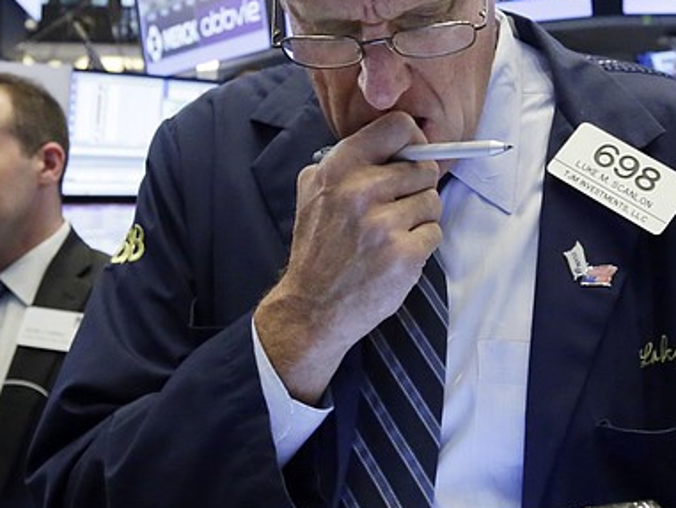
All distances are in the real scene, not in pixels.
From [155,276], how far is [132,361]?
10cm

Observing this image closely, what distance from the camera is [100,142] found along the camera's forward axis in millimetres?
3662

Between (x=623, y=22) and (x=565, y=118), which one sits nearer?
(x=565, y=118)

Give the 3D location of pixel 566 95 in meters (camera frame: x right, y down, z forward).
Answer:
(0.25, -0.18, 1.00)

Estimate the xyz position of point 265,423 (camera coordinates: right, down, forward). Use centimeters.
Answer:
(-6, 14, 80)

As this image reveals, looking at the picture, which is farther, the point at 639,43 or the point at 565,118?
the point at 639,43

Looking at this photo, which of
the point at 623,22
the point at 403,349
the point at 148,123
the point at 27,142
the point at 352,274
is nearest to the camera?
the point at 352,274

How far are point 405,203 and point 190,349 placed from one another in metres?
0.29

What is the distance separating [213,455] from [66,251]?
4.62 ft

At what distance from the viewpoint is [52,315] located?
6.20 ft

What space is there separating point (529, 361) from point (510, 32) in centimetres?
40

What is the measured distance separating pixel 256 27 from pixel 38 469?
3.00m

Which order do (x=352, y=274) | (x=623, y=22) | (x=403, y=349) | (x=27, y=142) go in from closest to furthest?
(x=352, y=274) → (x=403, y=349) → (x=27, y=142) → (x=623, y=22)

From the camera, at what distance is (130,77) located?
3.68 meters

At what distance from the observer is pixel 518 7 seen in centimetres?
311

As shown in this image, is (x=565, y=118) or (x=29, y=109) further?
(x=29, y=109)

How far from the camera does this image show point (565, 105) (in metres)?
1.00

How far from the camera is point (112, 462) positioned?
817 mm

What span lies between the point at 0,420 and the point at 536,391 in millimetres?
1216

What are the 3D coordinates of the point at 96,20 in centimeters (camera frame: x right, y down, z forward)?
(-337, -329, 1321)

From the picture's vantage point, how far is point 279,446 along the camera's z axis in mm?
830

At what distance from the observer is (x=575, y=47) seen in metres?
3.53

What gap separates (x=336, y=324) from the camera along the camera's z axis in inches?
30.9
